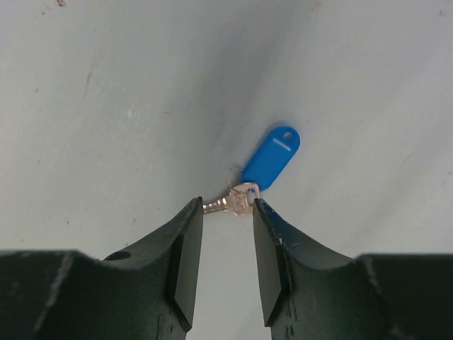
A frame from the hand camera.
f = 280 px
Input: I'm about to grab the blue-tagged key. How wide is it?
Output: 2.0cm
Input: How long is it, the blue-tagged key?
Output: 4.1cm
Input: Please tell me the depth of the blue-tagged key as seen from the camera.
Output: 16.9cm
